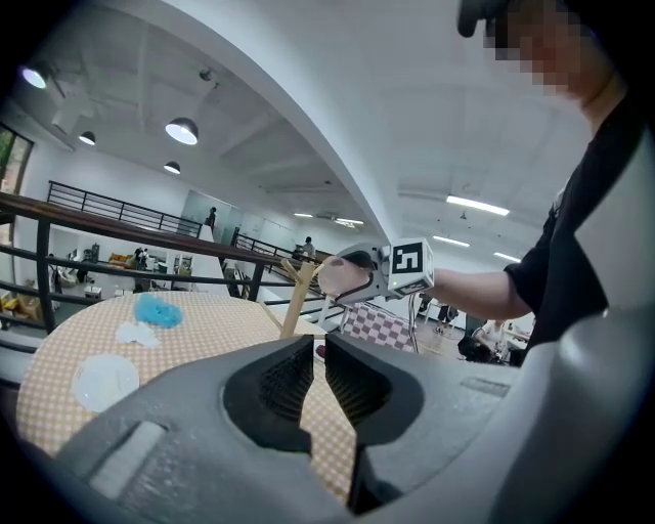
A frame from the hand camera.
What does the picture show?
A gripper's-eye view of a checked-cloth table with a few light items on it, beside a person in a dark top whose arm reaches toward a second device bearing a black-and-white marker.

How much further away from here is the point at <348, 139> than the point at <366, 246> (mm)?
~1159 mm.

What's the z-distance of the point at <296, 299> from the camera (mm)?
~249 mm.

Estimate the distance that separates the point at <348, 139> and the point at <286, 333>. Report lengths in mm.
~1964 mm.

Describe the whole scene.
A gripper with dark ridged jaws fills the foreground, facing a table covered in a yellow and white checked cloth with a crumpled blue item, a crumpled white item and a round white item on it. On the right, a person in a dark top reaches toward a device carrying a black-and-white marker cube. Behind them is a large white indoor space with dark railings, ceiling lights and a few people in the distance.

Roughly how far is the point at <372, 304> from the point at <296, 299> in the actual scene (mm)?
~1595 mm.

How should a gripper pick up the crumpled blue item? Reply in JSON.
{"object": "crumpled blue item", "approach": "from above", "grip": "pinch a raised fold gently", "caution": "it looks soft and light, so avoid pressing hard into the table"}

